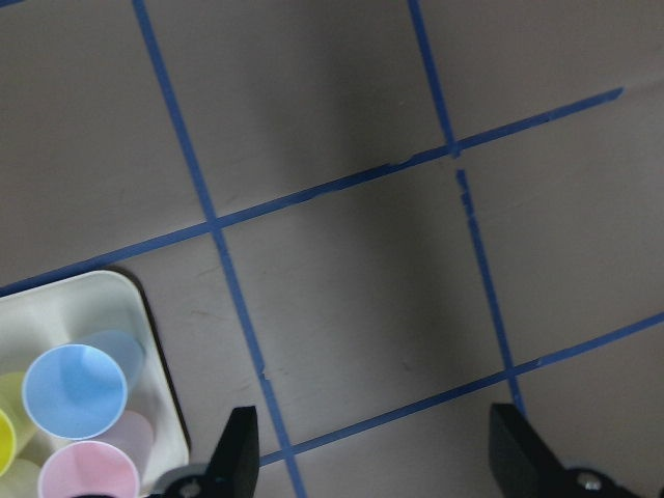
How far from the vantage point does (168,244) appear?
0.454 metres

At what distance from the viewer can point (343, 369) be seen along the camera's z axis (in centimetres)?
48.4

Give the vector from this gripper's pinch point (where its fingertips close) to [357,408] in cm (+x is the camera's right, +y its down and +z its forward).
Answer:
(1.1, 10.3, 32.9)

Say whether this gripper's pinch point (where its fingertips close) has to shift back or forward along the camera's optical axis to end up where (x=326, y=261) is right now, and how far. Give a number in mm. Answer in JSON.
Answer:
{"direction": "forward", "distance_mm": 311}

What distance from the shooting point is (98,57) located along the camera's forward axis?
431 mm

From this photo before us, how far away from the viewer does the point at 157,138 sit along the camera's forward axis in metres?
0.443

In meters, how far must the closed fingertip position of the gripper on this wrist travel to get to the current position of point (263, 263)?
0.319

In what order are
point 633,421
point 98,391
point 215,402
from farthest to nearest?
point 633,421, point 215,402, point 98,391

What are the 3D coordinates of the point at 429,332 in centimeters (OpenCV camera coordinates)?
(9.6, 8.3, 48.8)

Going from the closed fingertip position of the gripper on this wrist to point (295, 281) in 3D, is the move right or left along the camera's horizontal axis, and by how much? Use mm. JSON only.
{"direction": "left", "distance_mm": 51}

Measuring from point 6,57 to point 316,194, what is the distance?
300 mm

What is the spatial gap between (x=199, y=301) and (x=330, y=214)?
15.1 cm

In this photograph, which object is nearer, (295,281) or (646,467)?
(295,281)

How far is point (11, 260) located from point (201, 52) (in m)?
0.259

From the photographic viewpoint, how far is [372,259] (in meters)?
0.475

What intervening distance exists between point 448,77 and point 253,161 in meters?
0.204

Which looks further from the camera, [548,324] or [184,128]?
[548,324]

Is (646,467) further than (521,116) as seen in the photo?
Yes

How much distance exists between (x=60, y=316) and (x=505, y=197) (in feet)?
1.449

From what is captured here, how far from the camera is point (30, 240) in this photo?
0.441 m

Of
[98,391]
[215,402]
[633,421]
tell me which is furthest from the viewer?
[633,421]

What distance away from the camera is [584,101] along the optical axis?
0.480 m

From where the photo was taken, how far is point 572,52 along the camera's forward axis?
474 mm

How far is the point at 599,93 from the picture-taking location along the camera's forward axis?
1.576 feet

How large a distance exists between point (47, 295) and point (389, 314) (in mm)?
323

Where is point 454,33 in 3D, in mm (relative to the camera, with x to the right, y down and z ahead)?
(115, -208, 461)

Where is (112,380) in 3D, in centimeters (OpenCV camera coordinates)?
(-20.0, 11.6, 43.2)
